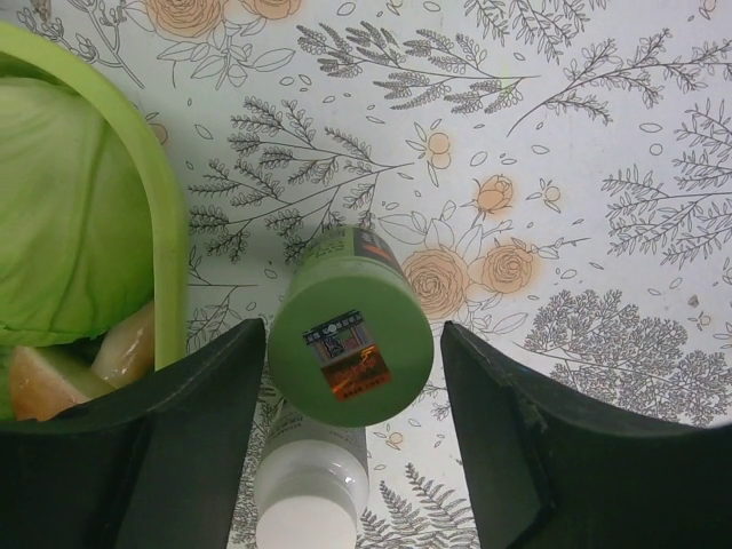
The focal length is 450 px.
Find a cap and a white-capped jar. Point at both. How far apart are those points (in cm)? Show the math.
Cap: at (309, 514), depth ≈ 16.8 cm
White-capped jar: at (311, 480), depth ≈ 17.0 cm
Gap across the image ≈ 1.1 cm
Depth gap = 17.0 − 16.8 = 0.2 cm
Total distance = √(gap across the image² + depth gap²) = √(1.1² + 0.2²) = 1.1 cm
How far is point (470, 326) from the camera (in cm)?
24.3
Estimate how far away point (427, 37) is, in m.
0.208
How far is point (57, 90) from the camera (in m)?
0.151
